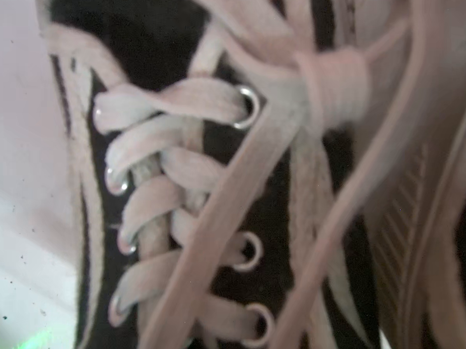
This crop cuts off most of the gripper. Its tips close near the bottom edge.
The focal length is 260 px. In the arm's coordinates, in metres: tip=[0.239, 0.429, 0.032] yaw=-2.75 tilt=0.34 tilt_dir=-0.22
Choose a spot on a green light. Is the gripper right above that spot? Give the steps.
Green light: pixel (40, 339)
Spot straight below the gripper: (282, 289)
Error right in the image: about -0.178 m
Error up in the image: about -0.078 m
Image right, in the arm's axes = (cos(yaw), sin(yaw)) = (cos(-2.75), sin(-2.75)) = (-0.924, -0.382)
Image up, in the arm's axes = (-sin(yaw), cos(yaw)) = (0.382, -0.924)
Move = error right * image right + error up * image up = -0.178 * (-0.924, -0.382) + (-0.078) * (0.382, -0.924) = (0.135, 0.140) m
New position = tip + move = (0.239, 0.429) + (0.135, 0.140) = (0.374, 0.569) m
Length of the move = sqrt(0.135^2 + 0.140^2) = 0.194 m
Lined up (within 0.02 m)? 0.194 >= 0.02, so no
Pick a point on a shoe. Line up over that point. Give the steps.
Shoe: pixel (221, 65)
Spot straight below the gripper: (282, 289)
Error right in the image: about -0.005 m
Error up in the image: about 0.082 m
Image right, in the arm's axes = (cos(yaw), sin(yaw)) = (cos(-2.75), sin(-2.75)) = (-0.924, -0.382)
Image up, in the arm's axes = (-sin(yaw), cos(yaw)) = (0.382, -0.924)
Move = error right * image right + error up * image up = -0.005 * (-0.924, -0.382) + 0.082 * (0.382, -0.924) = (0.036, -0.074) m
New position = tip + move = (0.239, 0.429) + (0.036, -0.074) = (0.275, 0.355) m
Length of the move = sqrt(0.036^2 + (-0.074)^2) = 0.082 m
Already lined up (within 0.02 m)? 0.082 >= 0.02, so no
